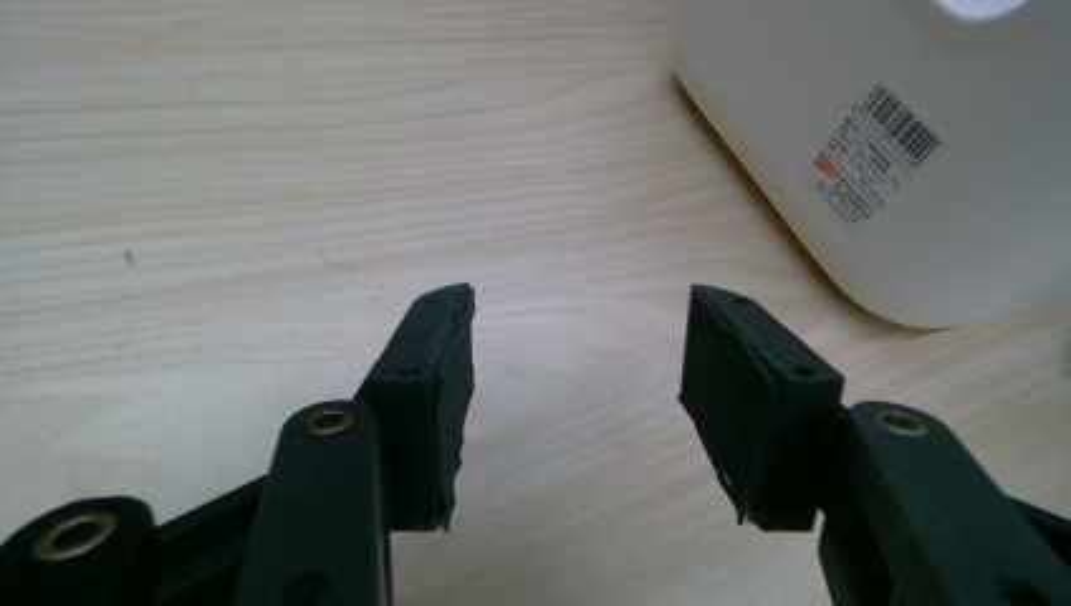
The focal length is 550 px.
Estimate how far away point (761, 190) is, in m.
0.22
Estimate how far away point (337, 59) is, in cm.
21.8
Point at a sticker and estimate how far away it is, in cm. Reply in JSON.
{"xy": [882, 145], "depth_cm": 15.1}
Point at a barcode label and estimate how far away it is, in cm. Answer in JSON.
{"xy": [882, 109], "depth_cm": 14.9}
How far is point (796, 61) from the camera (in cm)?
17.2
